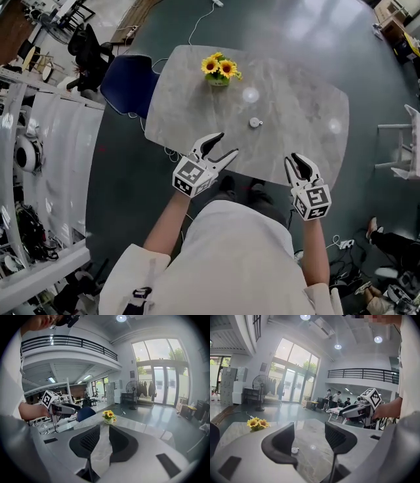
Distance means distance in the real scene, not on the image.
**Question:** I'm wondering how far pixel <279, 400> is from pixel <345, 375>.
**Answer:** Approx. 547 centimeters

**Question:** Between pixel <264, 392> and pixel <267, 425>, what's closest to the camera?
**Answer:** Pixel <267, 425>

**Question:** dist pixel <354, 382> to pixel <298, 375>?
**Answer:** Approx. 427 centimeters

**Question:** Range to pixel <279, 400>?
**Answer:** Approx. 317 centimeters

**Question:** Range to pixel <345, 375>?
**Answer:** Approx. 429 centimeters

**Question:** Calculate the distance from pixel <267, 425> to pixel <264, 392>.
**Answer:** Approx. 302 centimeters

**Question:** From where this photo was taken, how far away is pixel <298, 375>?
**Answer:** Approx. 384 centimeters

